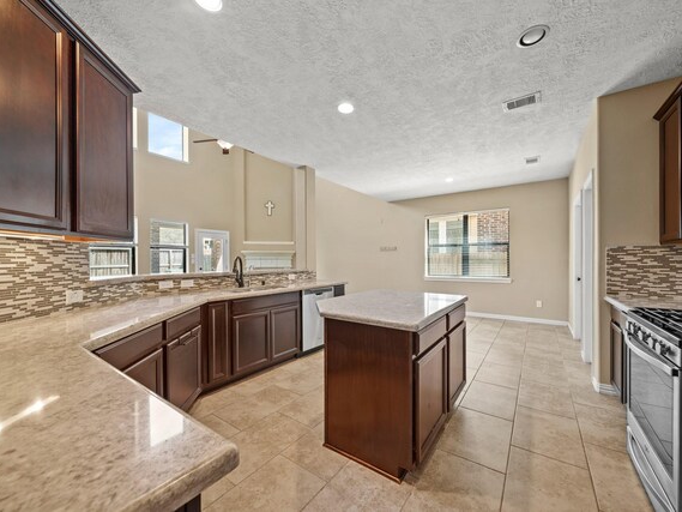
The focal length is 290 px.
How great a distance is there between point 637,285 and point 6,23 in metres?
4.13

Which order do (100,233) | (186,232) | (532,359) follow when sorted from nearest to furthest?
(100,233), (532,359), (186,232)

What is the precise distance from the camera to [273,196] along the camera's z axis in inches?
300

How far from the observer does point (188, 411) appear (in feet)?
7.48

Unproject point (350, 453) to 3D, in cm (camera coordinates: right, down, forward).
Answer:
(7, 121, 175)

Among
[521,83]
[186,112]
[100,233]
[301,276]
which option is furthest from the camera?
[301,276]

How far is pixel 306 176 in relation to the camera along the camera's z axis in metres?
4.24

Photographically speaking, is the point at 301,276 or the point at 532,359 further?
the point at 301,276

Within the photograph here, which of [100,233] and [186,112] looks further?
[186,112]

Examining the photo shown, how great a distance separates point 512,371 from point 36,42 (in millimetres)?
4174

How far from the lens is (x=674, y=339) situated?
1166mm

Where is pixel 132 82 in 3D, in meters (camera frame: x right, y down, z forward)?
(-1.43, -1.21, 2.08)

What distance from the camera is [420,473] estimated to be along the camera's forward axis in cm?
160

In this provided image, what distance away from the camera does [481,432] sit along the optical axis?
1941 millimetres

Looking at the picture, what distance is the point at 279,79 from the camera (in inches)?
86.7

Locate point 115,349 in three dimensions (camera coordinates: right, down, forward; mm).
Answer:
(-1095, 457, 1472)

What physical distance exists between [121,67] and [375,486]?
3121mm

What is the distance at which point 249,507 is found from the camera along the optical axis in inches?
56.8

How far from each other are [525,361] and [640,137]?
2.41m

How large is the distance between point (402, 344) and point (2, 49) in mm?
2200

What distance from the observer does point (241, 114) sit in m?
2.73

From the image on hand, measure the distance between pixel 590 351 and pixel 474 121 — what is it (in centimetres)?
282

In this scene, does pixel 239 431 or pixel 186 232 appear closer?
pixel 239 431
